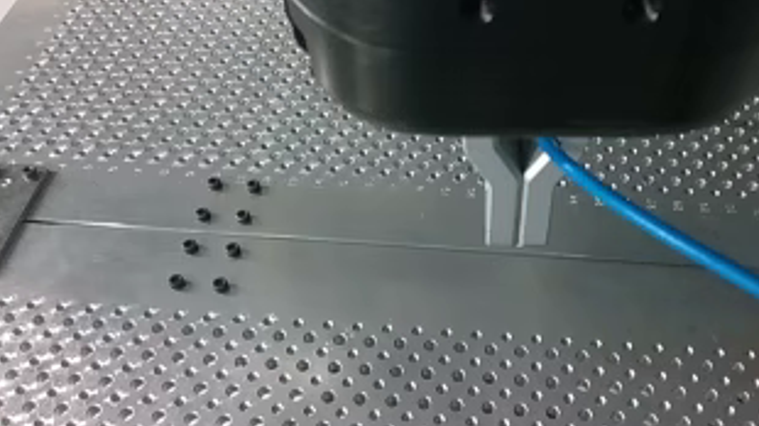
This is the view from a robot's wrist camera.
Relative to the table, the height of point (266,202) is 0cm.
